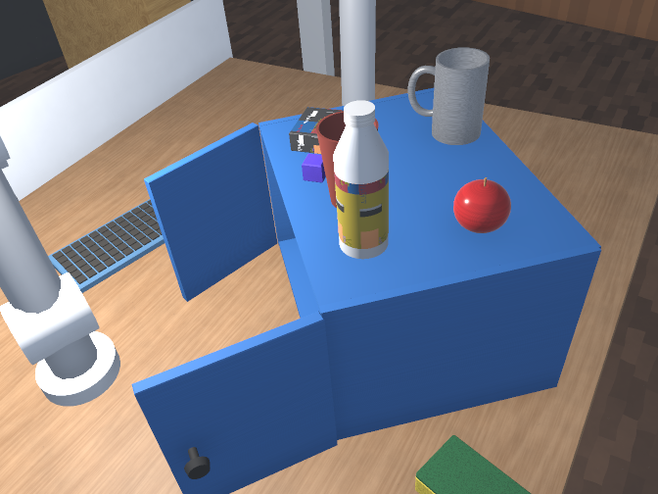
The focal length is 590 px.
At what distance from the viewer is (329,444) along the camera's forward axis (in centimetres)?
74.6

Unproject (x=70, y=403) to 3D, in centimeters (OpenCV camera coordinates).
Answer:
(-37.0, 22.4, 81.4)

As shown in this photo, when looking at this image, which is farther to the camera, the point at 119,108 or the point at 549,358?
the point at 119,108

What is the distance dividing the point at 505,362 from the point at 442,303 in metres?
0.163

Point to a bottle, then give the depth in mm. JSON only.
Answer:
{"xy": [361, 183], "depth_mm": 588}

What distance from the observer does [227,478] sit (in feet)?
2.270

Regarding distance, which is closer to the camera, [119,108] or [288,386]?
[288,386]

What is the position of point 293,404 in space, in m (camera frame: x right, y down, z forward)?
(-0.041, 0.177, 0.659)

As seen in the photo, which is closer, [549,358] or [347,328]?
[347,328]

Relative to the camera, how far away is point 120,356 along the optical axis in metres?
0.887

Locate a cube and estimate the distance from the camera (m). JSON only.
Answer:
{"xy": [313, 169], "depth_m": 0.757}

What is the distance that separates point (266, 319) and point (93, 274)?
33.1 centimetres

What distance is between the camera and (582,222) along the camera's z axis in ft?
3.447

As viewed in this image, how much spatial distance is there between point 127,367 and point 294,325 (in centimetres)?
40.3

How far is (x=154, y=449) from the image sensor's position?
2.515ft

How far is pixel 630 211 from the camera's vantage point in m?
1.066

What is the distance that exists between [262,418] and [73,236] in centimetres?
66.6

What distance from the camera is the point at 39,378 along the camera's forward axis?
82.0cm

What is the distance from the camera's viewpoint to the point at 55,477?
743mm

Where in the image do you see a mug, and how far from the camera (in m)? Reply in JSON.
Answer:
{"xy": [455, 94], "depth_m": 0.765}
